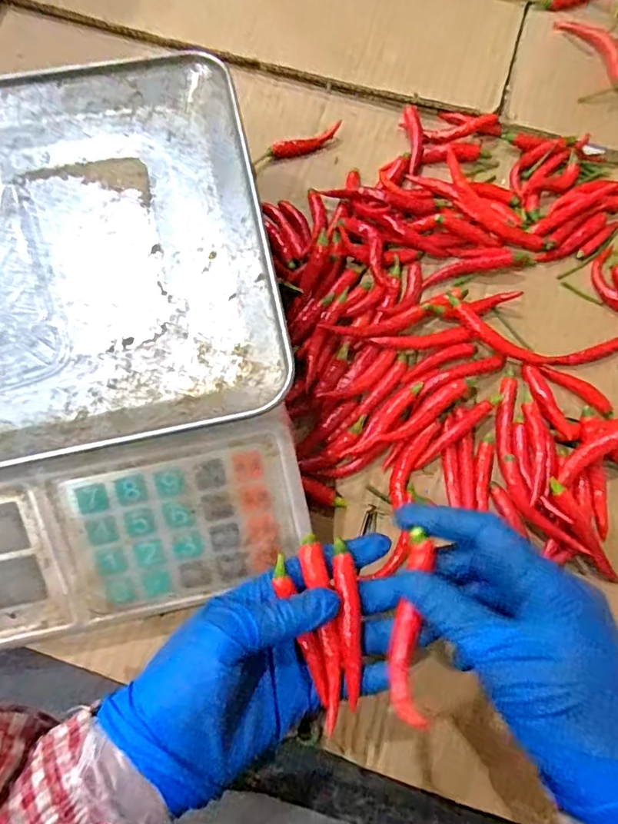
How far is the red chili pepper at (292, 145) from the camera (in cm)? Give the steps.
Edges: (253, 162), (337, 134)
Actual size: about 7.2 cm
Size in pixels = sqrt((337 - 253)^2 + (162 - 134)^2) = 89 px
Focal length: about 520 px
Depth = focal length * actual size / size in pixels = 520 * 7.2 / 89 = 42.1 cm
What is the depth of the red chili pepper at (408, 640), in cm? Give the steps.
Edges: (415, 528), (406, 724)
Actual size: about 8.7 cm
Size in pixels = sqrt((415 - 406)^2 + (724 - 528)^2) = 196 px
Depth = focal length * actual size / size in pixels = 520 * 8.7 / 196 = 23.1 cm
